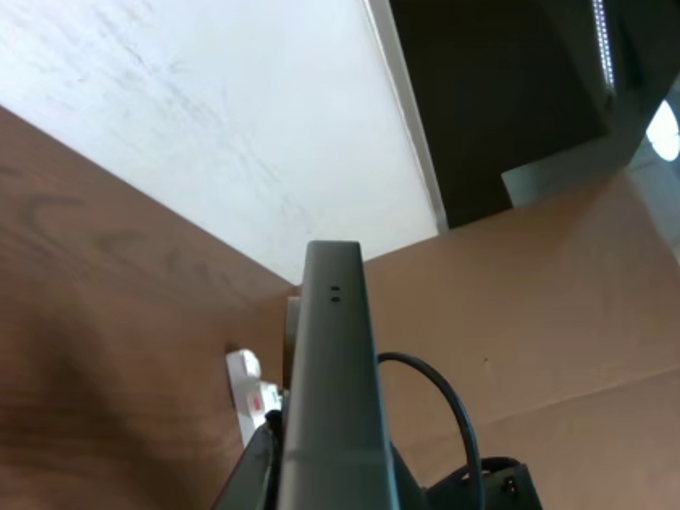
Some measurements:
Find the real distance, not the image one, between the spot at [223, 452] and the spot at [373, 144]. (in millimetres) 480
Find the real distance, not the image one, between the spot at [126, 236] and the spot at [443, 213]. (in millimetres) 664
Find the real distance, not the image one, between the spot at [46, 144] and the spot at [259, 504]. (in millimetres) 592
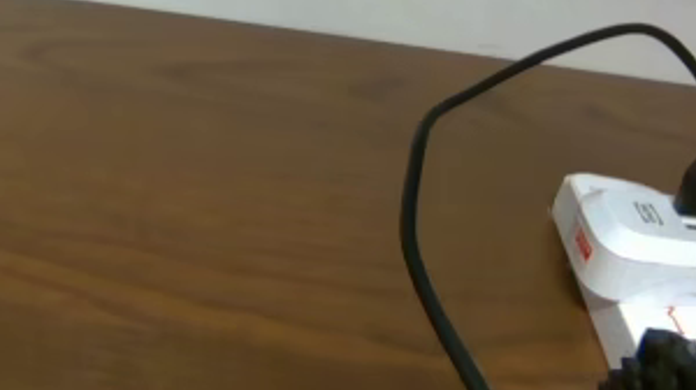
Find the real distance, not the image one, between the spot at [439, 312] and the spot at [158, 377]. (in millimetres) 134
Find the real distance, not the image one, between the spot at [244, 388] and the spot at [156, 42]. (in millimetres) 324
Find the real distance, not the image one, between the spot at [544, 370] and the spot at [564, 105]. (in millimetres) 269
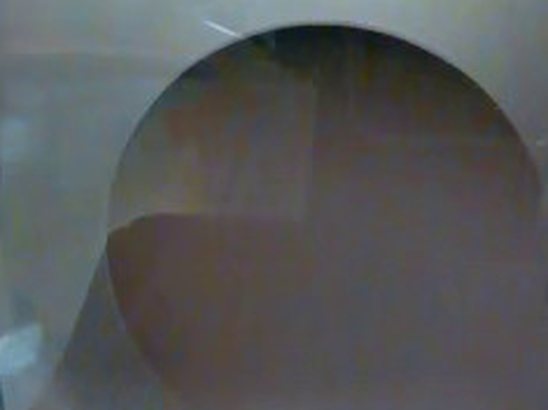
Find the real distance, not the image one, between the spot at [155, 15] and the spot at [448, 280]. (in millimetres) 46
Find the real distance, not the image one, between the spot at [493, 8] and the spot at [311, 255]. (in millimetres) 36
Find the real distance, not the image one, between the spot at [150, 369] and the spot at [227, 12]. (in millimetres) 44
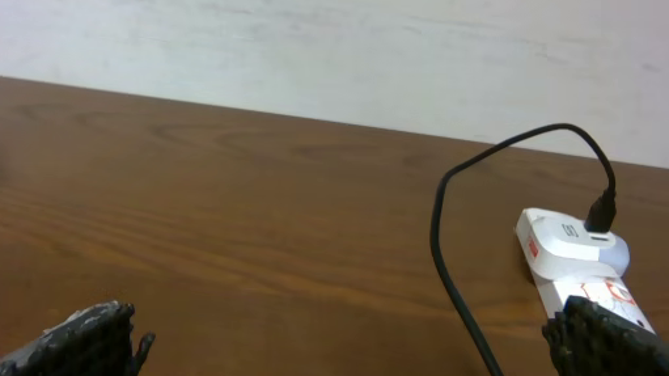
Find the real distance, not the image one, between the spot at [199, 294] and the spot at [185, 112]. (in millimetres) 362
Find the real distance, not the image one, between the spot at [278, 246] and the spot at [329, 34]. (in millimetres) 313
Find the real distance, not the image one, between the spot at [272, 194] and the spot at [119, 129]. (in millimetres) 251
